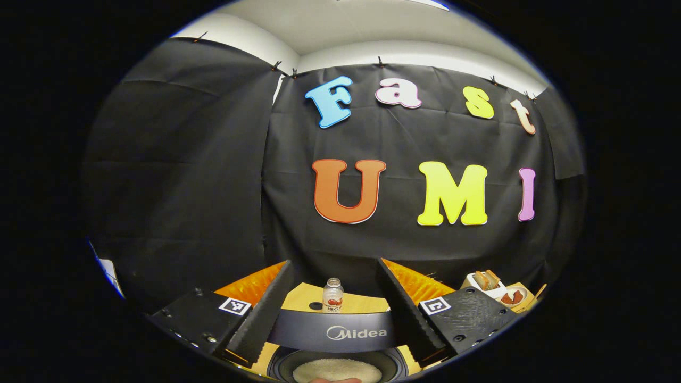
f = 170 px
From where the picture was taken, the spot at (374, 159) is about 67.0 cm away.
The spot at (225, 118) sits 55.2 cm from the camera.
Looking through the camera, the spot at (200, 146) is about 48.0 cm away.
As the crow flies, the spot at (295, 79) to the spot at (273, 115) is 33.9 cm.
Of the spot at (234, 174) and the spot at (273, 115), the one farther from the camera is the spot at (273, 115).
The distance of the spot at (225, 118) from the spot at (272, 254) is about 75.8 cm.
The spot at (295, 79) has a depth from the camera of 79.6 cm.
